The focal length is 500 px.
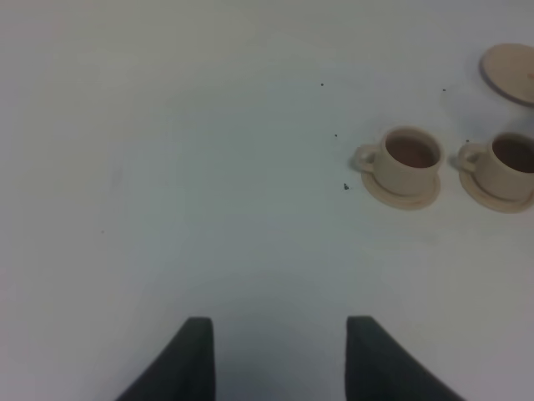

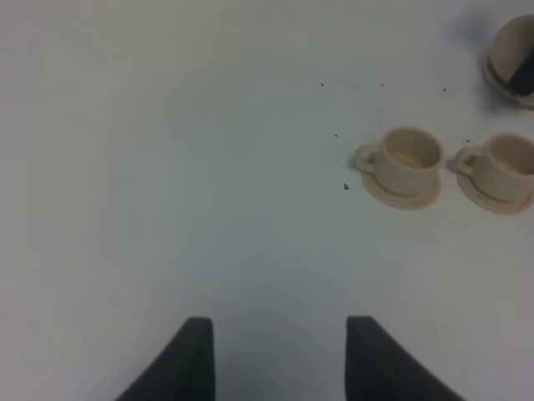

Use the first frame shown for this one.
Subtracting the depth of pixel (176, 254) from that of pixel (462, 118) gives 13.8 cm.
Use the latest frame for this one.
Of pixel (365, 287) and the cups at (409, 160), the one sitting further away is the cups at (409, 160).
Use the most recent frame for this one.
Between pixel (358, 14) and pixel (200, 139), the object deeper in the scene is pixel (358, 14).
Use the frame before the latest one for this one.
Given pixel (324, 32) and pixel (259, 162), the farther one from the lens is pixel (324, 32).
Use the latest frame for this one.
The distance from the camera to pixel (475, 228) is 45.4 cm.
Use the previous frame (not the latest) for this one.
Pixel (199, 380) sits 10.1 cm from the camera.
